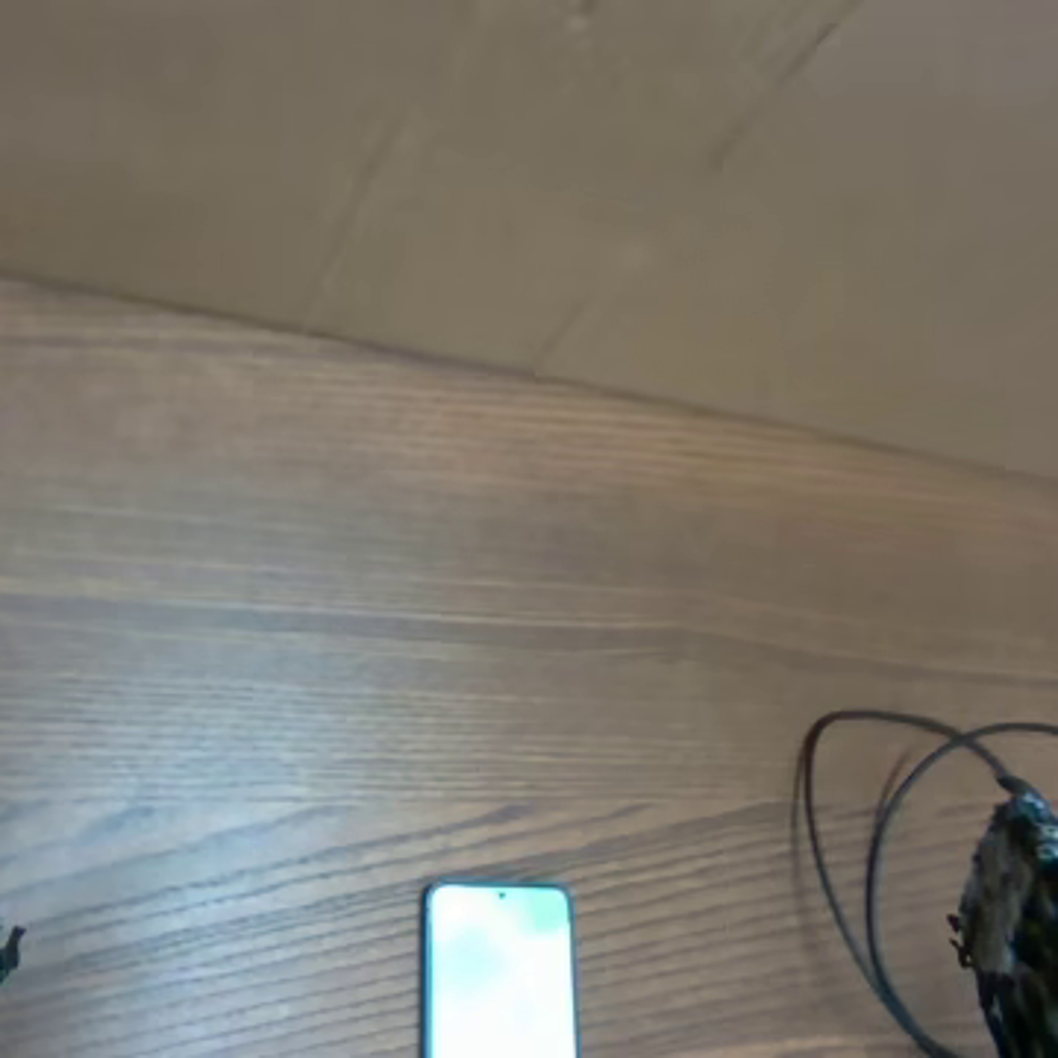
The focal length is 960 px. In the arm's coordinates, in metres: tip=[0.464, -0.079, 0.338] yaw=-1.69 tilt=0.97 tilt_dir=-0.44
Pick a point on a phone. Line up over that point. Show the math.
Phone: at (495, 924)
Spot straight below the gripper: (75, 947)
Error right in the image: about 0.183 m
Error up in the image: about 0.014 m
Image right, in the arm's axes = (cos(yaw), sin(yaw)) = (cos(-1.69), sin(-1.69)) = (-0.119, -0.993)
Image up, in the arm's axes = (-sin(yaw), cos(yaw)) = (0.993, -0.119)
Move = error right * image right + error up * image up = 0.183 * (-0.119, -0.993) + 0.014 * (0.993, -0.119) = (-0.008, -0.183) m
Target = tip + move = (0.464, -0.079) + (-0.008, -0.183) = (0.456, -0.262) m
Distance to move = sqrt((-0.008)^2 + (-0.183)^2) = 0.183 m
Already lined up (within 0.02 m)? 0.183 >= 0.02, so no
